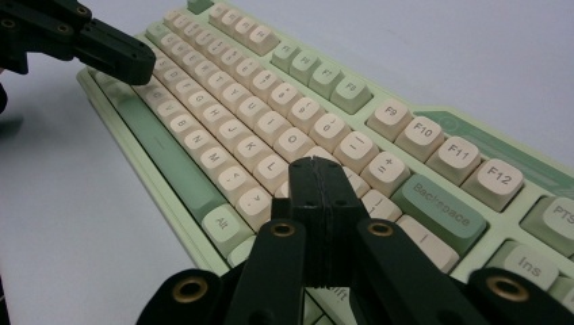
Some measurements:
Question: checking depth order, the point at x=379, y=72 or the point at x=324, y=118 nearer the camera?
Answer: point at x=324, y=118

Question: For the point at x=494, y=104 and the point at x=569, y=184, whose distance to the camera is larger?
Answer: point at x=494, y=104

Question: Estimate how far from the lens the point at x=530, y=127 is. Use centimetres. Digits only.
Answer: 17.9

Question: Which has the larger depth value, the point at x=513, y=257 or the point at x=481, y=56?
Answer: point at x=481, y=56

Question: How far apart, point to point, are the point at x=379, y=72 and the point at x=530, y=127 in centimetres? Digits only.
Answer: 10.3

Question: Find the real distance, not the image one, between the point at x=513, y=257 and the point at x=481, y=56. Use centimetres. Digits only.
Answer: 17.4

